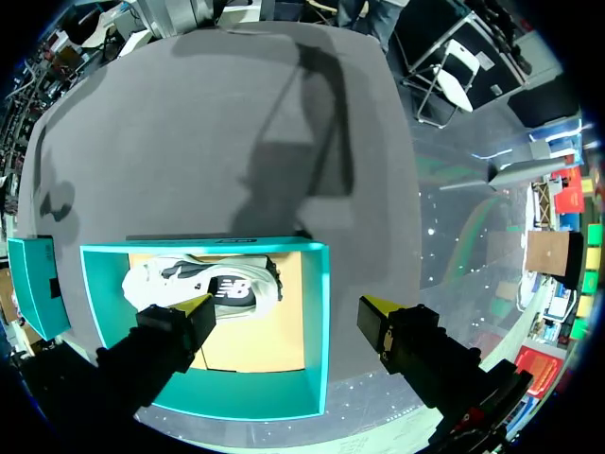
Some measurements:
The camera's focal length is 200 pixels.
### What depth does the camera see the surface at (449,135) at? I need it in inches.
about 52.8 inches

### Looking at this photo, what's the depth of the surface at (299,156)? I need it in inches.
about 14.1 inches

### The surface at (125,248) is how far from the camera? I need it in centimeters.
about 18.5 centimeters

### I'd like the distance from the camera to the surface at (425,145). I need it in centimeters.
about 127.9 centimeters

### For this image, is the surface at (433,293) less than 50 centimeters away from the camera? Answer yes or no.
no

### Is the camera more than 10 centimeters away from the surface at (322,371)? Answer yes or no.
yes

